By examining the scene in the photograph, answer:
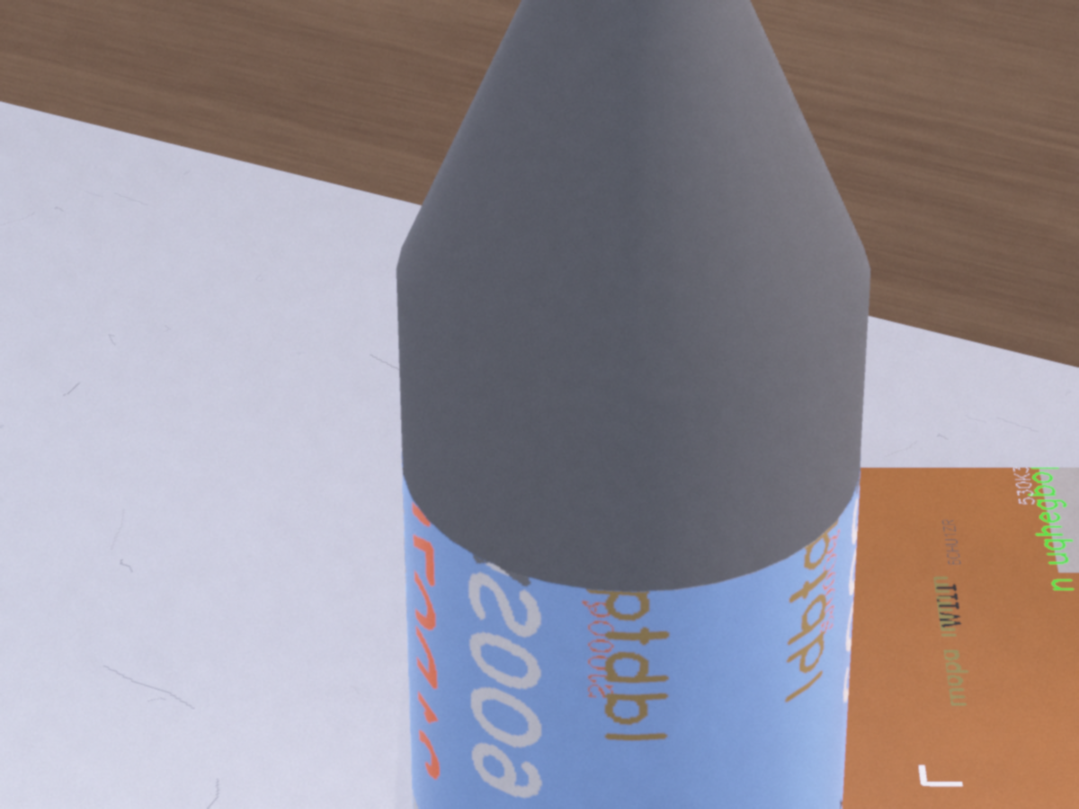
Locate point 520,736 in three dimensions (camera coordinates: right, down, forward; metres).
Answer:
(-0.003, 0.054, 0.589)

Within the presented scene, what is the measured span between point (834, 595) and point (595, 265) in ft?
0.267

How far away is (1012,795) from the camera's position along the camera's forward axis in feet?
2.435

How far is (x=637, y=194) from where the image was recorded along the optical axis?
0.541 meters

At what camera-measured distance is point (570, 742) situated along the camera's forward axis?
0.585 m

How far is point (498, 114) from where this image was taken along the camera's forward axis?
1.807ft

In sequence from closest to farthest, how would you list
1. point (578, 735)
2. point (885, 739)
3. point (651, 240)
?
point (651, 240)
point (578, 735)
point (885, 739)

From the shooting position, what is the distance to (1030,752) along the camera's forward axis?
0.754m

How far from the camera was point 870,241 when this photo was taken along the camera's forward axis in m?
1.274

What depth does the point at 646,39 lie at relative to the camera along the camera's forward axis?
21.12 inches

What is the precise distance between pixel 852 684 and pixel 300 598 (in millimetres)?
129

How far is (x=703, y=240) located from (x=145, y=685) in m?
0.282

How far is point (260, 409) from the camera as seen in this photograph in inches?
34.54

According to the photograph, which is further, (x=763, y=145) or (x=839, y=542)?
(x=839, y=542)

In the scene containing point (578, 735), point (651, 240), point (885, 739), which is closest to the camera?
point (651, 240)

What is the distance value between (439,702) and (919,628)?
212 mm

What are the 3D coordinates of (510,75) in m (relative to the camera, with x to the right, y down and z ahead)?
(-0.004, -0.050, 0.549)

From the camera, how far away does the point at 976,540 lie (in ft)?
2.677

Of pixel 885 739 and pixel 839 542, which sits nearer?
pixel 839 542

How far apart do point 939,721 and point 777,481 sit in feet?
0.694

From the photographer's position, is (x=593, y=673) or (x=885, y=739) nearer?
(x=593, y=673)

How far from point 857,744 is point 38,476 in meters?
0.217

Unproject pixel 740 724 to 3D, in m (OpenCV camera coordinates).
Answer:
(0.033, 0.052, 0.587)
